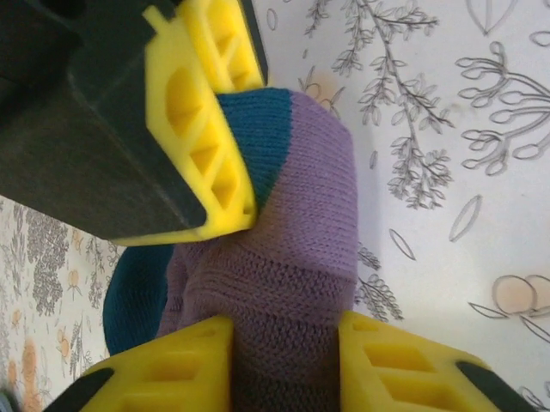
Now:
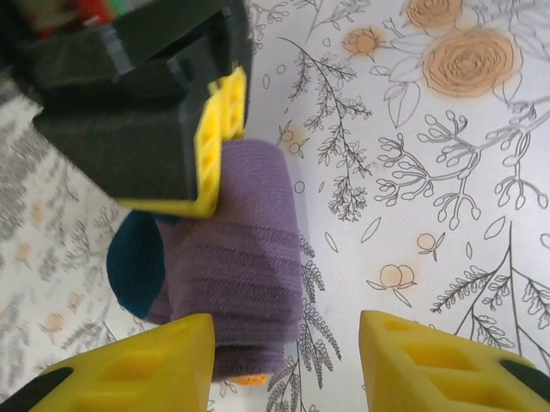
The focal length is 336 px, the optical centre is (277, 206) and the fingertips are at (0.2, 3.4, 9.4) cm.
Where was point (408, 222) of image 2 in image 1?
[533, 199]
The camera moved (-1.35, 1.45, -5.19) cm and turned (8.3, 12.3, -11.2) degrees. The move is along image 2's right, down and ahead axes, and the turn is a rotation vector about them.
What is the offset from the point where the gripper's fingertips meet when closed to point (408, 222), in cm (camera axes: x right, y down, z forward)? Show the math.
Same point in image 1: (533, 199)
Lens distortion: small
Corrected for the turn = (533, 199) rotated by (-8.3, -12.3, 11.2) degrees = (430, 284)
Disparity in y = 284 − 222 = 62 px
Pixels from centre = 284 − 206 = 78 px
Depth = (focal length × move down − pixels from centre × move ahead) / disparity = (336 × 1.45 − 78 × (-5.19)) / 62 = (487.2 − (-404.82)) / 62 = 892.02 / 62 = 14.4 cm
Right of the camera = (x − centre x) × depth / focal length = (408 − 277) × 14.4 / 336 = 5.6 cm
Down from the camera = (y − centre y) × depth / focal length = (222 − 206) × 14.4 / 336 = 0.7 cm
From the fingertips = (right, down, depth) − fingertips = (5.6, 0.7, 14.4) − (0.2, 3.4, 9.4) = (5.4, -2.7, 5.0) cm
If I closed now, would that point be between the fingertips? no
